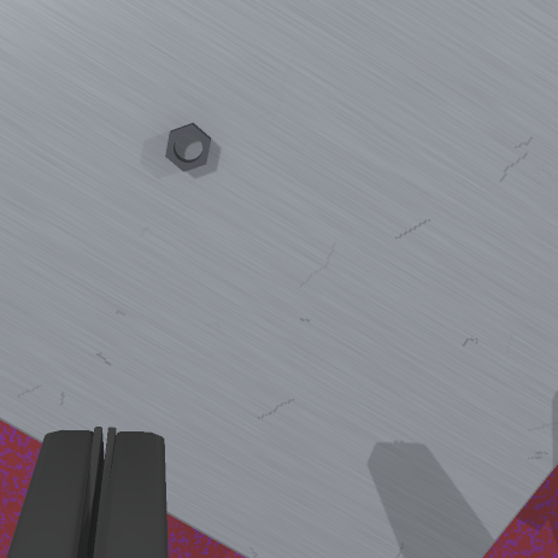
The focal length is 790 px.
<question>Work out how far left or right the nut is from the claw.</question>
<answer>0.7 centimetres to the right.</answer>
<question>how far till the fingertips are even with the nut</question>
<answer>Roughly 13.9 centimetres.</answer>
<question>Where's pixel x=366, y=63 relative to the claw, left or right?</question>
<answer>Right.</answer>
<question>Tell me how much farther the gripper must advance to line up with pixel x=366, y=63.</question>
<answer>Roughly 15.4 centimetres.</answer>
